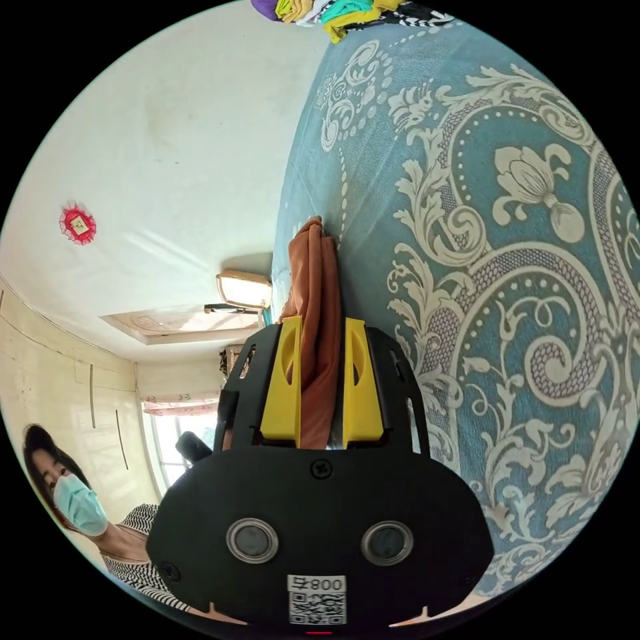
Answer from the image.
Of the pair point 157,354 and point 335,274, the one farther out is point 157,354.
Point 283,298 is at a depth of 922 mm.
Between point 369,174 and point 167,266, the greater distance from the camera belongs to point 167,266.
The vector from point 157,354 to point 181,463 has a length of 2597 mm.
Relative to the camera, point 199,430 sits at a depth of 3180 mm.
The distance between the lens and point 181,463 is 2778 mm.
